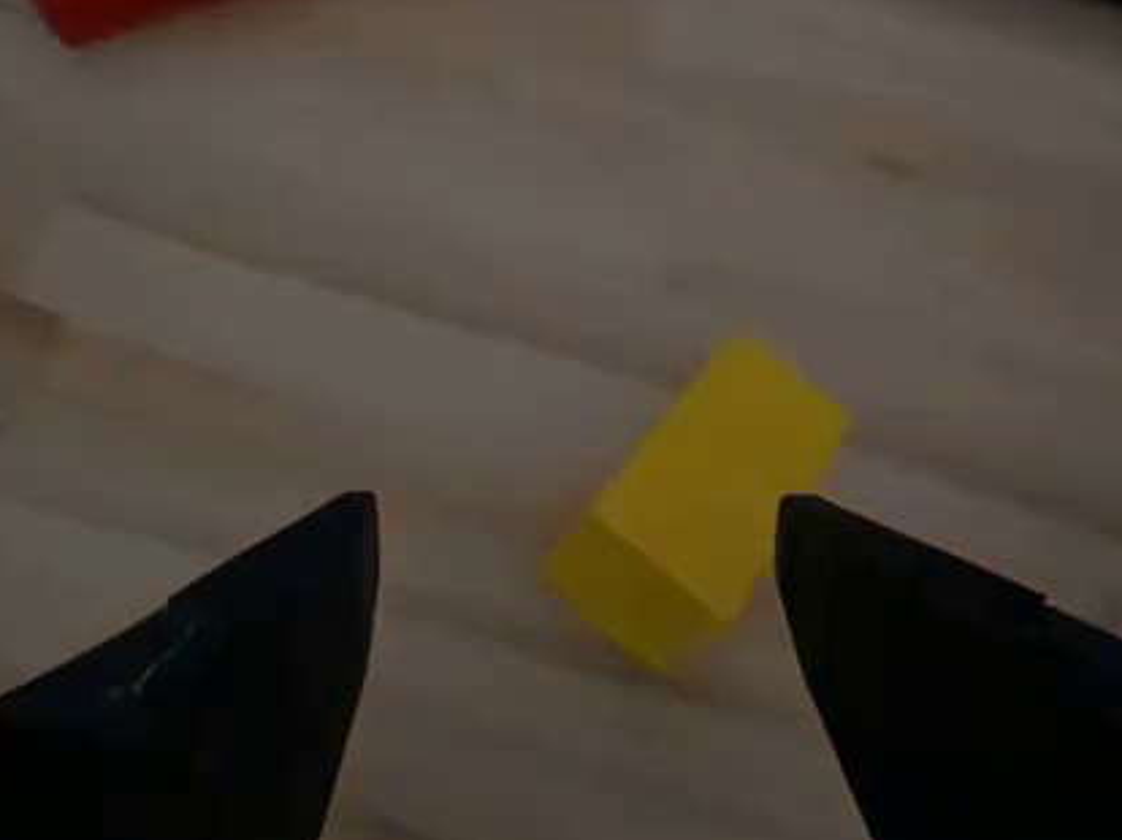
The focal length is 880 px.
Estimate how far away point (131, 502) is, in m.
0.167
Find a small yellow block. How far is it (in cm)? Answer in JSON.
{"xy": [700, 516], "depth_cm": 15.1}
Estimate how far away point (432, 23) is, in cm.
20.2
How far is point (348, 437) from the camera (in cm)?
17.3
